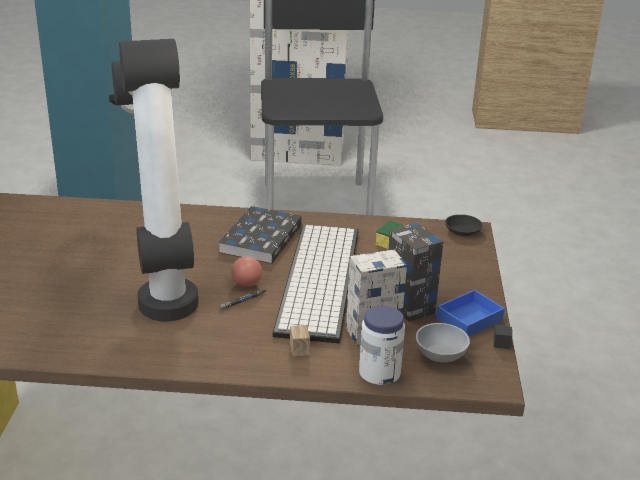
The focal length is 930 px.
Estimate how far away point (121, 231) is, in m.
2.118
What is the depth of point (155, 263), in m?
1.756
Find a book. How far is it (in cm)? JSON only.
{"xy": [260, 234], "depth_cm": 207.2}
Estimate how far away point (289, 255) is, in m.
2.048
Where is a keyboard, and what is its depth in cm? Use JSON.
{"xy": [318, 283], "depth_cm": 192.1}
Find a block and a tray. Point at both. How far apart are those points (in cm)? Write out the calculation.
Block: pixel (299, 340), depth ≈ 171.2 cm
Tray: pixel (470, 312), depth ≈ 187.0 cm
Difference across the image ≈ 34.4 cm
Depth difference = 187.0 − 171.2 = 15.8 cm
Distance = √(difference across the image² + depth difference²) = √(34.4² + 15.8²) = 37.9 cm
